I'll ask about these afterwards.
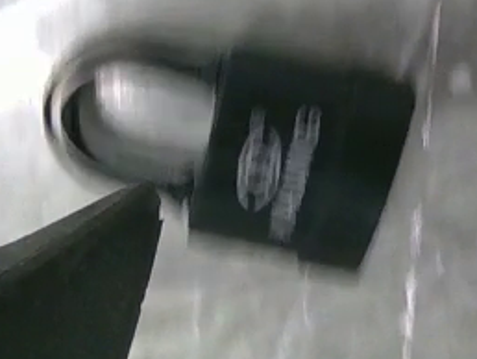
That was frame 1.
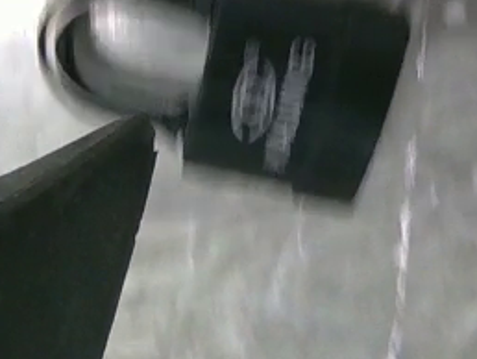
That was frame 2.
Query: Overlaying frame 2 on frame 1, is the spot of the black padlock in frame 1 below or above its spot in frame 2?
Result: Below
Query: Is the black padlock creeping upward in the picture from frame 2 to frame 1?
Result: No
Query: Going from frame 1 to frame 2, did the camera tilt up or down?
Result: Down
